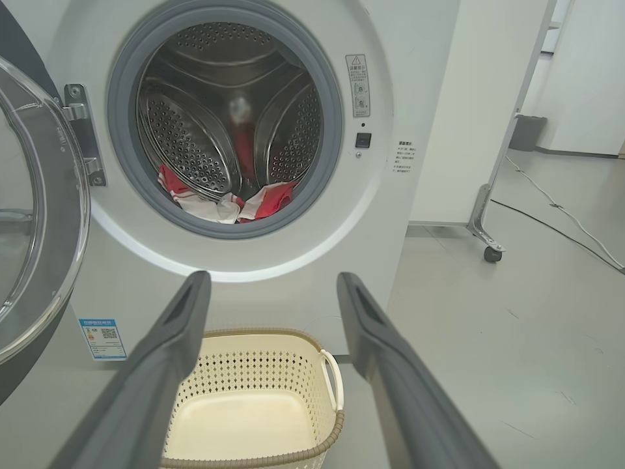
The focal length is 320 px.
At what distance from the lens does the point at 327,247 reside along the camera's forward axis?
51.3cm

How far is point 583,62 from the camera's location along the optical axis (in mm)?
2567

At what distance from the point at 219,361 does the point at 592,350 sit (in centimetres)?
85.8

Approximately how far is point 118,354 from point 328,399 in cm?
38.9

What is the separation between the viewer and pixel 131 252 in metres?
0.46

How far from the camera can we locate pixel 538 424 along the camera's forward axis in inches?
23.59

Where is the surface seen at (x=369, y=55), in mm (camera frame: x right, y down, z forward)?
(71, -224, 403)

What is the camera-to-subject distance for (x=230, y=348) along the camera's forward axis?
0.52 metres

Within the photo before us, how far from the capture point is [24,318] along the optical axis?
27.8 centimetres

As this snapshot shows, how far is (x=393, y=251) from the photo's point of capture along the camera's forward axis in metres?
0.54

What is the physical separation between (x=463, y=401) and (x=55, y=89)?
79.9 centimetres

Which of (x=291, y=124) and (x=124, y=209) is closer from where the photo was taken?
(x=124, y=209)

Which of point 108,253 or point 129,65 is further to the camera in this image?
point 108,253

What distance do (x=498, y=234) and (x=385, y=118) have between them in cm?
110.2

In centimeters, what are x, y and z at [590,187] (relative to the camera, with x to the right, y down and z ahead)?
(170.0, -29.1, 207.1)

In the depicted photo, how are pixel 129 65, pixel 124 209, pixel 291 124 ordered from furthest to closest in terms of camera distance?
pixel 291 124, pixel 124 209, pixel 129 65

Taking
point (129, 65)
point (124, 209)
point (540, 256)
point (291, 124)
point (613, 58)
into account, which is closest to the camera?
point (129, 65)

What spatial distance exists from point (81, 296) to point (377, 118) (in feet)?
1.76

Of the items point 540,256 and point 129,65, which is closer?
point 129,65

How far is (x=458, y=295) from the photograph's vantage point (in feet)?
3.07

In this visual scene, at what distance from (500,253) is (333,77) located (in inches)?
37.39

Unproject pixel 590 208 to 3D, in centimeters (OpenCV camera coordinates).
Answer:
(142.5, -13.3, 173.6)

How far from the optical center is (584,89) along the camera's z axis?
267.6cm
